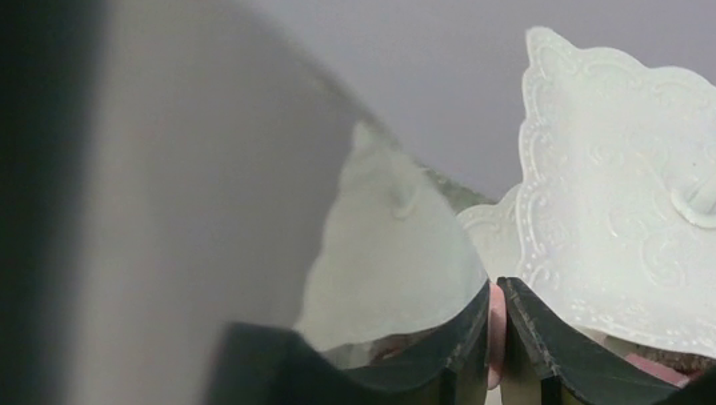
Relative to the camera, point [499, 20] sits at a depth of 44.9 cm.
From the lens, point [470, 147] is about 54.1 cm away.
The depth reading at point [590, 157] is 20.3 cm.
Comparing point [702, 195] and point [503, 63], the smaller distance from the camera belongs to point [702, 195].
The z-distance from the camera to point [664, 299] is 16.2 cm.
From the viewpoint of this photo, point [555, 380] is 7.3 cm away.
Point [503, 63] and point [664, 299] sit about 34.0 cm from each other.
